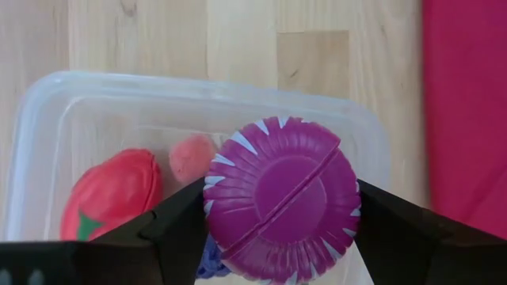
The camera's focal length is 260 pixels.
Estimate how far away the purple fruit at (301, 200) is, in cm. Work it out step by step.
Actual span ≈ 5.0 cm
Edge pixels: (205, 200), (360, 200)
Apparent span = 360 - 205 = 155 px
Depth = focal length × actual span / apparent span = 260 × 5.0 / 155 = 8.4 cm
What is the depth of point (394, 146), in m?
0.170
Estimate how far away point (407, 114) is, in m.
0.170
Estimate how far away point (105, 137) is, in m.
0.170
